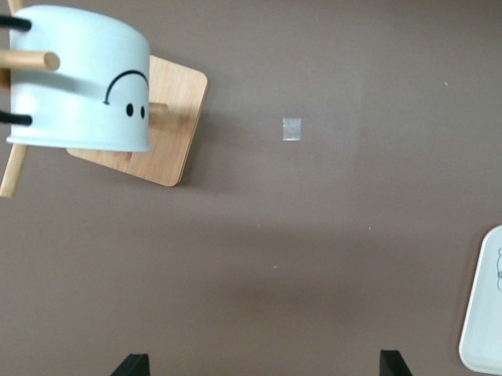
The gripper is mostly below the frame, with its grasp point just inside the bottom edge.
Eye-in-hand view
the cup at x=78, y=88 from gripper fingertips: 20.9 cm
